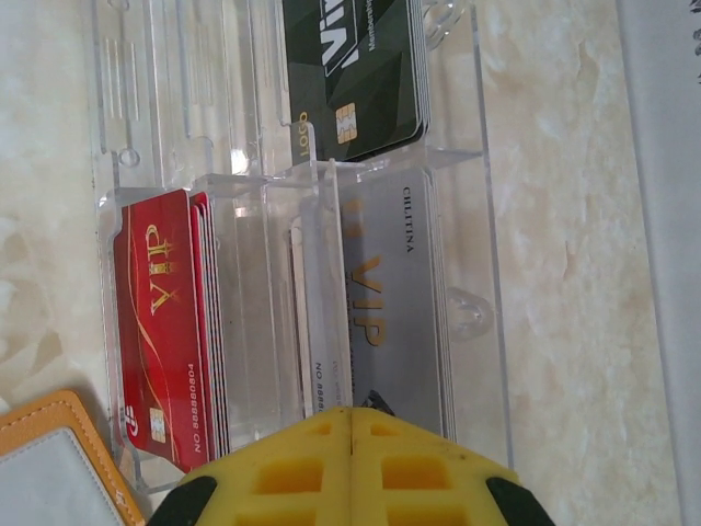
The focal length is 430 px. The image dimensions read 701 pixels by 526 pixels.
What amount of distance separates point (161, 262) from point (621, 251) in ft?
1.143

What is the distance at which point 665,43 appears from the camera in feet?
1.196

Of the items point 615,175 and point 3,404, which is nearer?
point 3,404

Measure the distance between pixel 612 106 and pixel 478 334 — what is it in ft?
0.780

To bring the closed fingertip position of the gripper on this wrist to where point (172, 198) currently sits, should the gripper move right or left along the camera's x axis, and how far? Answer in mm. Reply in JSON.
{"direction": "left", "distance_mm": 55}

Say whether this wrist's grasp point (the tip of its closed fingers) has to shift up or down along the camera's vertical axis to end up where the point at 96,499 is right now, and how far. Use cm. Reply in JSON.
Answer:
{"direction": "down", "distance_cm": 4.7}

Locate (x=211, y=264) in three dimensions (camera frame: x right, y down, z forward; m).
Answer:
(-0.041, -0.001, 0.127)

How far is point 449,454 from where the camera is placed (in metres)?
0.070

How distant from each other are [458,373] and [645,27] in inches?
13.86

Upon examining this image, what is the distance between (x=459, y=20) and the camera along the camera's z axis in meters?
0.263

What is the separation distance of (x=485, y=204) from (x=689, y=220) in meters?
0.232

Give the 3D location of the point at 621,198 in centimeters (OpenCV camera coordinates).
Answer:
(22.1, -5.6, 34.8)

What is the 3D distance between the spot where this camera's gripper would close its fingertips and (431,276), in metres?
0.043

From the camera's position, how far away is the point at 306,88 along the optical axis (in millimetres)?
142

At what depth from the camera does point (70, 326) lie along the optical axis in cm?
15.5

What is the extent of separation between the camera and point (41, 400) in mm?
146

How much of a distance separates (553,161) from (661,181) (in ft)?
0.478

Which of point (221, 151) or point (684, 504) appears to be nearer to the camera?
point (221, 151)

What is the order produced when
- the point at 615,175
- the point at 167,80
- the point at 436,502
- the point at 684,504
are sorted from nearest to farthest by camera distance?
the point at 436,502 < the point at 167,80 < the point at 615,175 < the point at 684,504

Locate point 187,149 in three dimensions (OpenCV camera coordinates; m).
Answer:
(-0.068, -0.049, 0.179)

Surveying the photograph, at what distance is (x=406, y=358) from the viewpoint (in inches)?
4.64

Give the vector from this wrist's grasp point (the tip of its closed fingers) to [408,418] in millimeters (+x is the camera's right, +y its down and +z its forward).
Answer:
(15, 6, 25)

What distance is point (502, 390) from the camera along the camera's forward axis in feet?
0.873

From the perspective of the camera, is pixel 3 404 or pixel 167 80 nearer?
pixel 3 404

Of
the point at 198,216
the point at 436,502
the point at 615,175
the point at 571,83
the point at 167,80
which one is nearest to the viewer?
the point at 436,502

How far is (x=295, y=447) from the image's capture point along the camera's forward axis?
0.073 meters

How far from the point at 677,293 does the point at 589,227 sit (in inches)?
5.11
